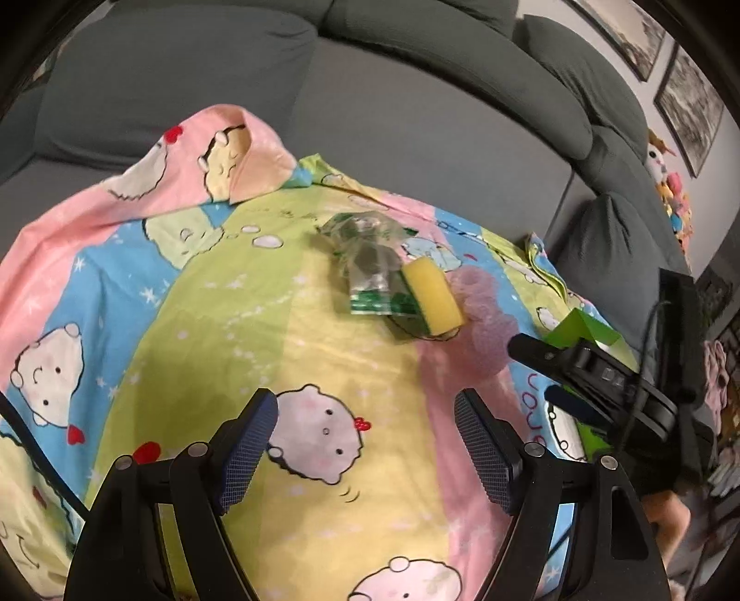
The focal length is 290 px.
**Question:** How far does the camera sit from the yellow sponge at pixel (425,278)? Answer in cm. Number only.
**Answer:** 23

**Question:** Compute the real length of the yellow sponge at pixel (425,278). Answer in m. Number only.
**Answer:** 0.06

